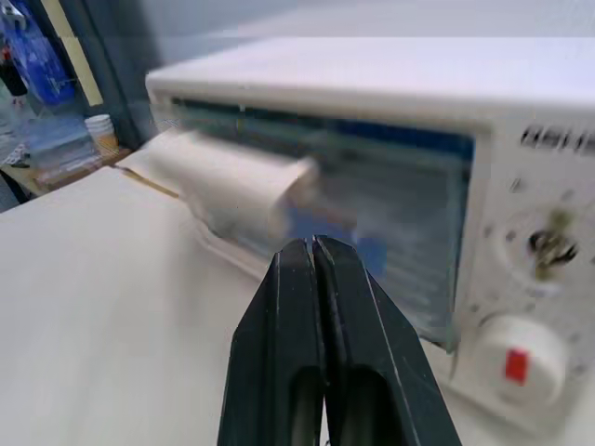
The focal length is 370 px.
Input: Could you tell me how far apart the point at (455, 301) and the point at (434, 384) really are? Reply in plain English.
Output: Straight-line distance, the point at (455, 301) to the point at (434, 384): 13.6 cm.
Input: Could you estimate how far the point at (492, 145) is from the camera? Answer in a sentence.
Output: The range from the camera to the point at (492, 145) is 13.1 cm.
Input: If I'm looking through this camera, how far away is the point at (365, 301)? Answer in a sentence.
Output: Seen from the camera, the point at (365, 301) lies at a depth of 6.8 cm.
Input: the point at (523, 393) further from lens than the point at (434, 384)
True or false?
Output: True
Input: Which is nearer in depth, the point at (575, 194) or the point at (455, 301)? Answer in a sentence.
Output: Of the point at (575, 194) and the point at (455, 301), the lower depth value goes to the point at (575, 194).
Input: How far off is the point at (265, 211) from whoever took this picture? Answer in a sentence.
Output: Measured from the camera, the point at (265, 211) is 17.7 cm away.
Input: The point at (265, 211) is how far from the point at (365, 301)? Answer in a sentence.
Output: The point at (265, 211) lies at a distance from the point at (365, 301) of about 11.4 cm.
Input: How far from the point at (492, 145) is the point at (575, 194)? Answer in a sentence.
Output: The 3D distance between the point at (575, 194) and the point at (492, 145) comes to 3.2 cm.
